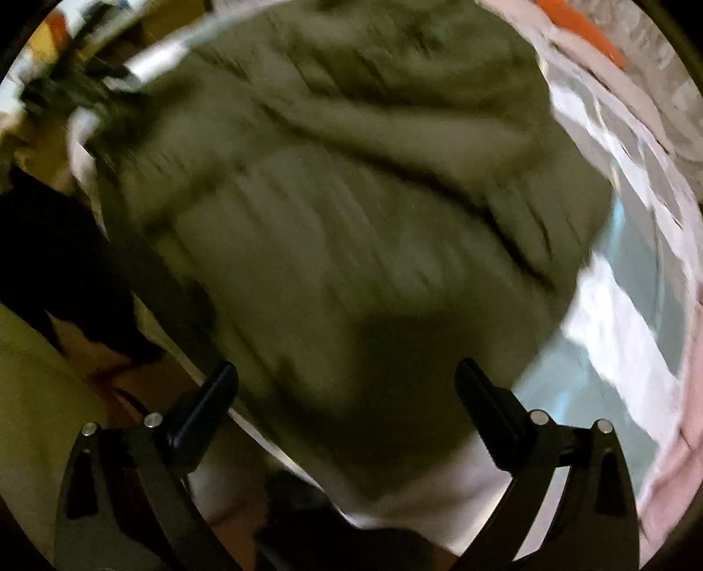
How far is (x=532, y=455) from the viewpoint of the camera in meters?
0.047

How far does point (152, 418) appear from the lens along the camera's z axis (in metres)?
0.060

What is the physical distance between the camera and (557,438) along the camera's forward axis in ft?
0.164

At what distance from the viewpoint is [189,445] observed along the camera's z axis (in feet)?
0.201

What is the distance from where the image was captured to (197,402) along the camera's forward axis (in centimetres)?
7.5
